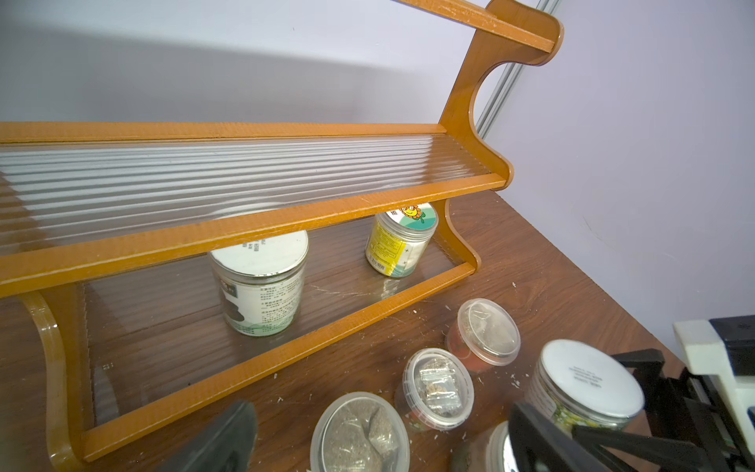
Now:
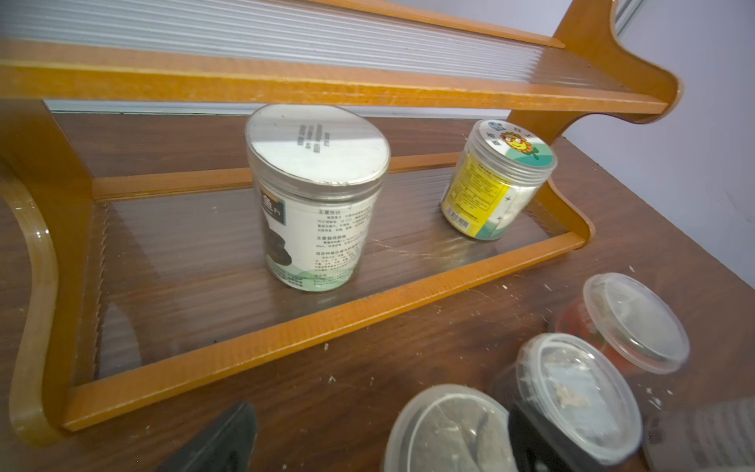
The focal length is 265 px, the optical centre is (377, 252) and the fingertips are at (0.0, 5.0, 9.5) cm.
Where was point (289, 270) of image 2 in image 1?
[243, 324]
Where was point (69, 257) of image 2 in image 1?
[67, 336]
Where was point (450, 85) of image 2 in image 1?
[338, 210]
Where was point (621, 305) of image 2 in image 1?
[481, 320]
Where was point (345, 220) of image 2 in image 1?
[280, 291]
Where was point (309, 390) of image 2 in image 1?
[263, 410]
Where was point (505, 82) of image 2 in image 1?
[386, 190]
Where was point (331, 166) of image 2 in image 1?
[267, 262]
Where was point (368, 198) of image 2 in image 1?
[295, 274]
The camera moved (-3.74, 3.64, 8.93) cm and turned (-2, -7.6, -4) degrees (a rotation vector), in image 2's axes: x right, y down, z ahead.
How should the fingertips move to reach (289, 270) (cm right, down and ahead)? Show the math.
Same point in image 1: (243, 324)
Lens distortion: small, but non-square pixels can throw off triangulation
Depth by eye ≈ 20.3 cm
Right of the camera = (x - centre x) · depth / focal length = (289 - 377) · 20.3 / 265 = -6.7 cm
Down from the camera = (y - centre y) · depth / focal length = (270 - 252) · 20.3 / 265 = 1.4 cm
From the fingertips = (right, down, depth) - fingertips = (-6.7, 1.4, 20.3) - (0.0, 5.0, 9.5) = (-6.7, -3.6, 10.8) cm
Would the fingertips close on that exact spot? no
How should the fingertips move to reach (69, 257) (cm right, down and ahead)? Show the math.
Same point in image 1: (67, 336)
Lens distortion: small
Without the rotation = (67, 336) rotated by (2, 7.6, 4) degrees = (138, 298)
Disparity in x = 138 - 69 = 69 px
Pixels from centre = 138 - 377 = -239 px
Depth = (focal length · move right - pixels from centre · move ahead) / disparity = (265 · (-3.74) - (-239) · 8.93) / 69 = (-991.1 - (-2134.27)) / 69 = 1143.17 / 69 = 16.6 cm
Right of the camera = (x - centre x) · depth / focal length = (69 - 377) · 16.6 / 265 = -19.3 cm
Down from the camera = (y - centre y) · depth / focal length = (257 - 252) · 16.6 / 265 = 0.3 cm
From the fingertips = (right, down, depth) - fingertips = (-19.3, 0.3, 16.6) - (0.0, 5.0, 9.5) = (-19.3, -4.7, 7.1) cm
Would the fingertips close on that exact spot? no
